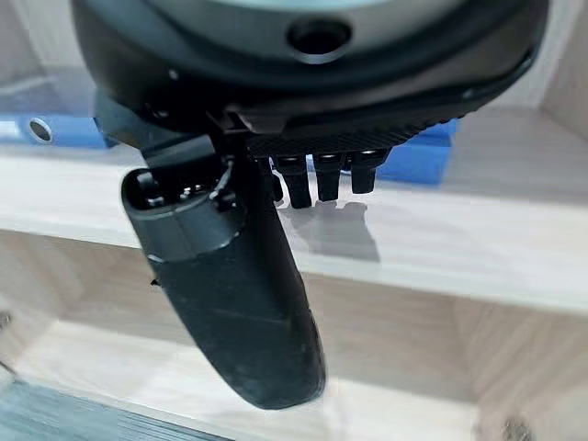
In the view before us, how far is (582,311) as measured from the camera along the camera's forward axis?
14.7cm

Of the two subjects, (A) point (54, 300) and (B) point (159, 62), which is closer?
(B) point (159, 62)

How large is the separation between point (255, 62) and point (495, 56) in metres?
0.04

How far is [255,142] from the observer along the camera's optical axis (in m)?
0.07

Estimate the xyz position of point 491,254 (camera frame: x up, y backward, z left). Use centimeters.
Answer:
(-1.5, -16.3, -11.6)

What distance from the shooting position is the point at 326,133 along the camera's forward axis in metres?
0.07

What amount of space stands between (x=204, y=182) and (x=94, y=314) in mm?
629

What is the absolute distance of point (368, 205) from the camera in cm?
20.3

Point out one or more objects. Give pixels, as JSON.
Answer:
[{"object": "blue folder", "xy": [419, 155]}]

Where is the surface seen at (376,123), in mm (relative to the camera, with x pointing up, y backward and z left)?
(23, -60, -18)

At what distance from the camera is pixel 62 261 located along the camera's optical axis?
1.697ft

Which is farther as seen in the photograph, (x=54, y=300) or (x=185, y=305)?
(x=54, y=300)

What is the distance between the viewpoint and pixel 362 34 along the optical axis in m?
0.04

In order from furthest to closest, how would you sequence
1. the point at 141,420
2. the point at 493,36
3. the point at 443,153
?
the point at 141,420 → the point at 443,153 → the point at 493,36

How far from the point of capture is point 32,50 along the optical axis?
47.0 cm

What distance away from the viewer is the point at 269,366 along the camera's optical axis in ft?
0.27

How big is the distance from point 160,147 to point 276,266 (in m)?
0.04

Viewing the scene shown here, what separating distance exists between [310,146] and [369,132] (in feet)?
0.05
